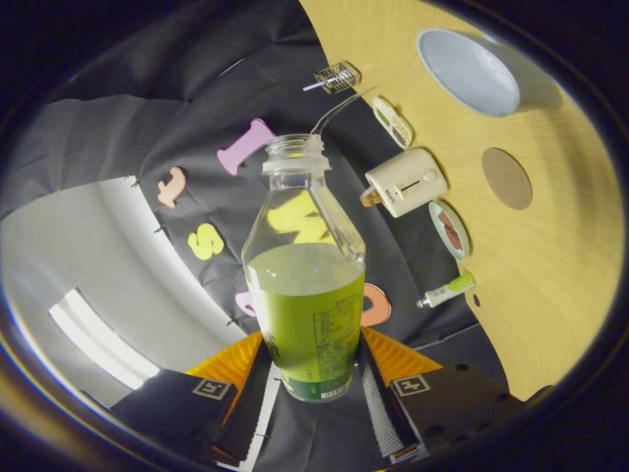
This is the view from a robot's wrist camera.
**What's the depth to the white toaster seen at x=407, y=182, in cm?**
45.5 cm, roughly.

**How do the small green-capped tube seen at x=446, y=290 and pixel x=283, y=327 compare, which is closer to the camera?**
It looks like pixel x=283, y=327 is nearer.

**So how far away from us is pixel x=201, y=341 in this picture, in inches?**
44.4 in, roughly.

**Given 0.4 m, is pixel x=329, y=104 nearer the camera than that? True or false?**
false

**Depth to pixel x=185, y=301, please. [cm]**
Somewhere near 120.4 cm.

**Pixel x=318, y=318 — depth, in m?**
Close to 0.082 m.

